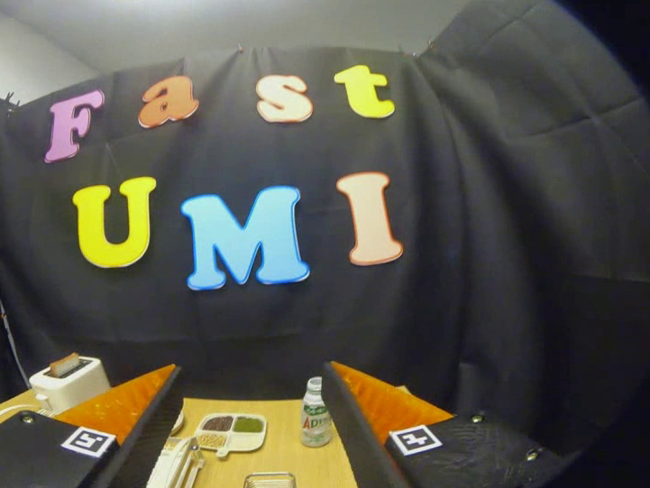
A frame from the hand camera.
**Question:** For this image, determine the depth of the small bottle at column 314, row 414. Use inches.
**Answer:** 17.9

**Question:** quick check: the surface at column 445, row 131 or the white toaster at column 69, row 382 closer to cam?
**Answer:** white toaster at column 69, row 382

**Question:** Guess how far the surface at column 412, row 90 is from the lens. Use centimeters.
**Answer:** 92.0

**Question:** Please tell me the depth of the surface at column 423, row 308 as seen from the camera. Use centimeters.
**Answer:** 86.6

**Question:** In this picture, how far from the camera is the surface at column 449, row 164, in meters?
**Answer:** 0.873

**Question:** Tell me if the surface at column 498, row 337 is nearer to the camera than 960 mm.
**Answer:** yep

